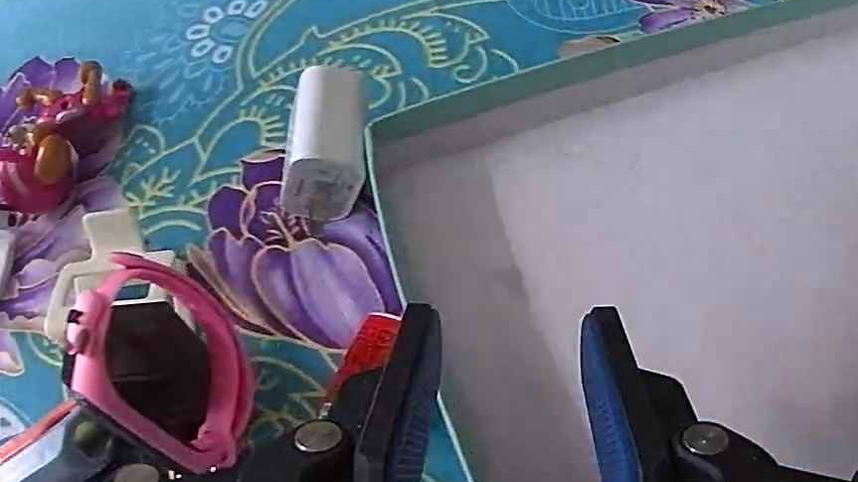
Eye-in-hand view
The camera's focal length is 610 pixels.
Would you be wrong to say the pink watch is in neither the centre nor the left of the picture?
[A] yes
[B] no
A

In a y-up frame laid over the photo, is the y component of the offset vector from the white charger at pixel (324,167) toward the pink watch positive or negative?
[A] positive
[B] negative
B

